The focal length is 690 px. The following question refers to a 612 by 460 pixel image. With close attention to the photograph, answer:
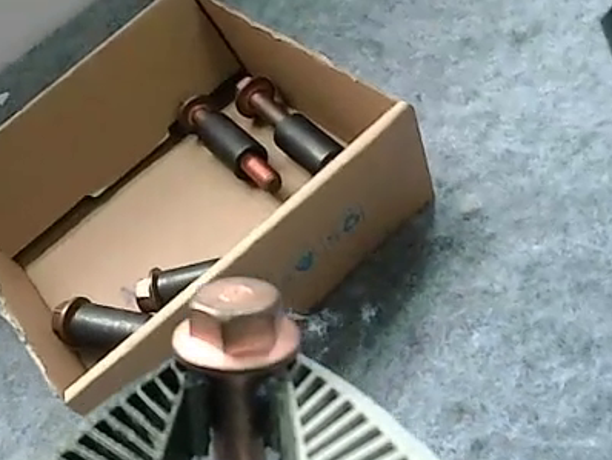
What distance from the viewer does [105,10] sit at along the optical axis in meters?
0.45

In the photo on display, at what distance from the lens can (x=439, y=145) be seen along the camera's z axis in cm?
29.6

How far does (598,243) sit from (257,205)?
5.26 inches

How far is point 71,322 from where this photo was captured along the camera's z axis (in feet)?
0.89

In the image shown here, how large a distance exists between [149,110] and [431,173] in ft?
0.45

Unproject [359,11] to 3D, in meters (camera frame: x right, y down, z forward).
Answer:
(0.027, -0.112, 0.367)

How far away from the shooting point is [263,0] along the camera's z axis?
1.311ft

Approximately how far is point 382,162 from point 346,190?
1.7 cm

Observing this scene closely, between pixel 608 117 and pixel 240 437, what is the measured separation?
220 millimetres

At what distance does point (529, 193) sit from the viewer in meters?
0.27

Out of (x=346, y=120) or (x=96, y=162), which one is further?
(x=96, y=162)

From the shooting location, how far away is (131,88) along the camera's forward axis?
0.33m

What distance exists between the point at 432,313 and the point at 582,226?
60mm

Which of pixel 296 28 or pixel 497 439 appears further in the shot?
pixel 296 28

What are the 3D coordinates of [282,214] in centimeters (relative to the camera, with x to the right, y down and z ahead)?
(-0.8, -0.5, 22.9)

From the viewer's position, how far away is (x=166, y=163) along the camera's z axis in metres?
0.34

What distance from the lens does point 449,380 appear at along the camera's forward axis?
0.23 m

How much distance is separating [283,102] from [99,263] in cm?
11.6

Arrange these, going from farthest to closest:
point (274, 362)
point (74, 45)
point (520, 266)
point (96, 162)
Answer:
point (74, 45) > point (96, 162) > point (520, 266) > point (274, 362)

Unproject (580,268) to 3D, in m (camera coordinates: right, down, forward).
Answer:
(0.092, 0.013, 0.244)

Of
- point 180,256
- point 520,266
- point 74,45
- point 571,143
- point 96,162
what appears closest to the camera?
point 520,266

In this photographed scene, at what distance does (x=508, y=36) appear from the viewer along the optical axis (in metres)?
0.32

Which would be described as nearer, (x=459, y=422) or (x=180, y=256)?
(x=459, y=422)
